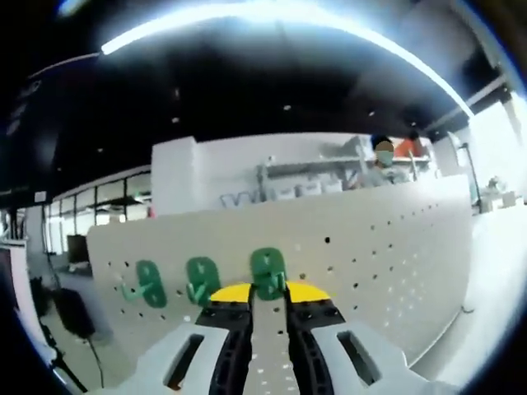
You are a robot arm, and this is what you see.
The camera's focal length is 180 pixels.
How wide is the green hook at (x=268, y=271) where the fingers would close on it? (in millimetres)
About 26 millimetres.

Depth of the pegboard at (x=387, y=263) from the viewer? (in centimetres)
About 14.3 centimetres.

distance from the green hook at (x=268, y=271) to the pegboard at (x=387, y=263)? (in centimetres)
About 12.6 centimetres.

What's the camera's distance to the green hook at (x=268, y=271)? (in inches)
About 5.1 inches.

